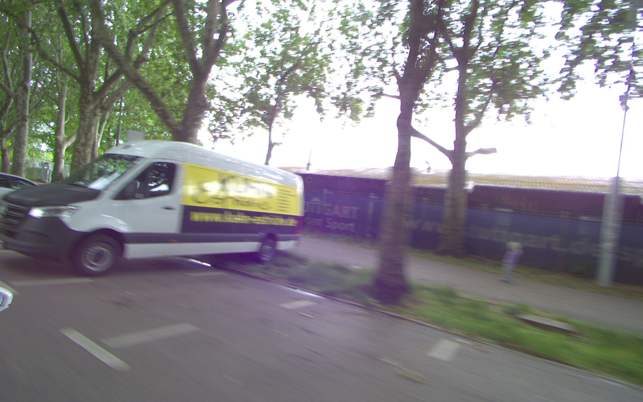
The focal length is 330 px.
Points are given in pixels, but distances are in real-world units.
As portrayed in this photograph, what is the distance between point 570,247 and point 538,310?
6.62 m

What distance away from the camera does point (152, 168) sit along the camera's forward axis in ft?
20.1

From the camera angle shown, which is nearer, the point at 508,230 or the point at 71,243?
the point at 71,243

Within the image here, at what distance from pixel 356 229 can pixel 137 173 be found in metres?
11.6

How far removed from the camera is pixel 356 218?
53.6 ft

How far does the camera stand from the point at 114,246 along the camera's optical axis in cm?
564

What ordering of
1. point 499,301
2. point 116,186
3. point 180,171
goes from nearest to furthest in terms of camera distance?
point 116,186, point 180,171, point 499,301

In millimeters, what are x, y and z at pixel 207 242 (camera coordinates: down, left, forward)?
(680, 2528, 7244)

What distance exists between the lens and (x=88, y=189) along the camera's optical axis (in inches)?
215

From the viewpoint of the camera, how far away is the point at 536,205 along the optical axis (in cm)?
1674

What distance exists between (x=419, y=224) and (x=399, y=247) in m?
8.46

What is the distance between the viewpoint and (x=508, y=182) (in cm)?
1844

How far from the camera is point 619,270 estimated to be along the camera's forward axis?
11.2 meters

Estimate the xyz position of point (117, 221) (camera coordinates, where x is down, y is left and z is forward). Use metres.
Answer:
(0.19, 3.51, 5.65)

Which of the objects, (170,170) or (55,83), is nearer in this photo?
(170,170)

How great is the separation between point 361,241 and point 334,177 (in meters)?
8.10

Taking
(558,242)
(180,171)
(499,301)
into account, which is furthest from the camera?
(558,242)

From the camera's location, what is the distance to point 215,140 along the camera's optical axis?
818 inches

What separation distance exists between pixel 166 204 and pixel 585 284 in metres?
12.4

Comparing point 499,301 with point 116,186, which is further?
point 499,301

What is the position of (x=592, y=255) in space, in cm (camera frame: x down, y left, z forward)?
(155, -946, 1159)

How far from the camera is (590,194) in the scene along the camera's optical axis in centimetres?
1524

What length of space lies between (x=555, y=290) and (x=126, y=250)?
10.7 meters
